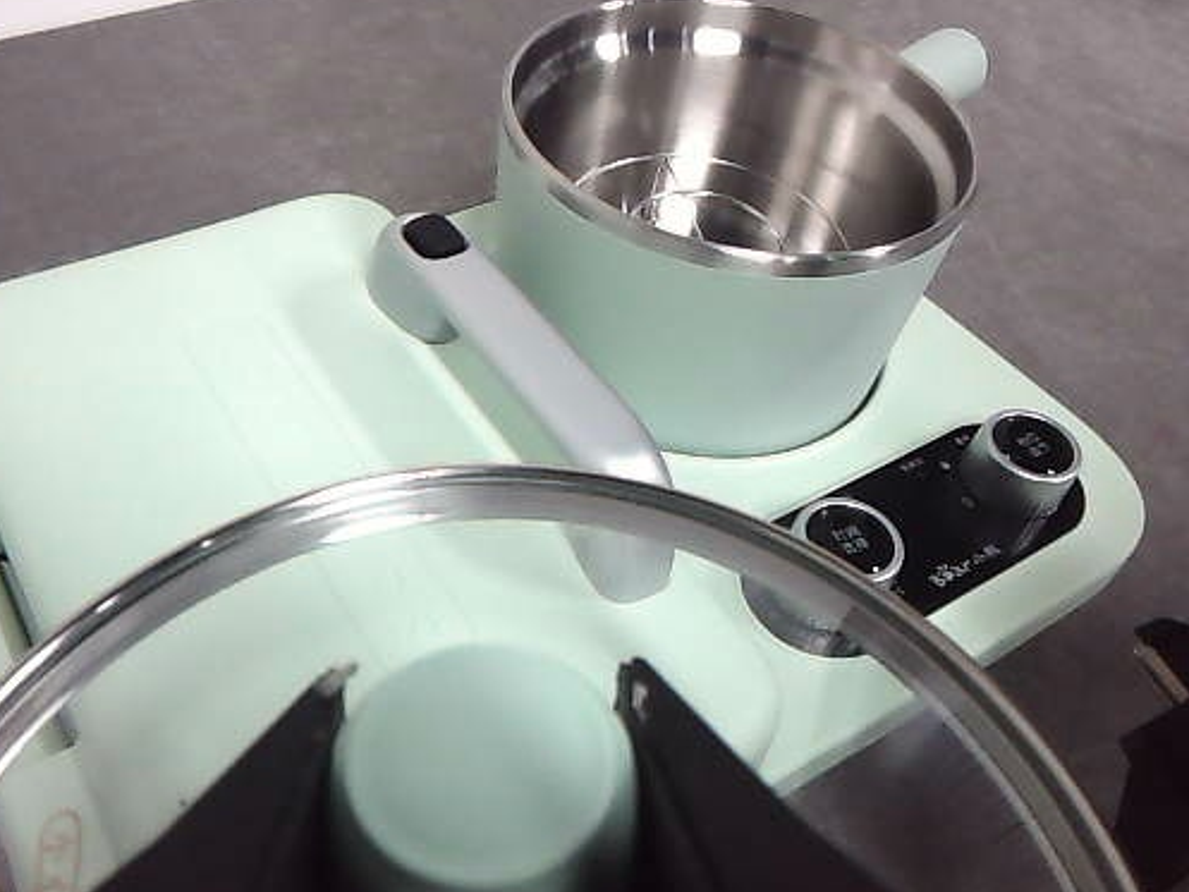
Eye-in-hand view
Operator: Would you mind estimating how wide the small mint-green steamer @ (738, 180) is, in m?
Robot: Something like 0.14 m.
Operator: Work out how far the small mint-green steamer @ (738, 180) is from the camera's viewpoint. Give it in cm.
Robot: Around 43 cm.
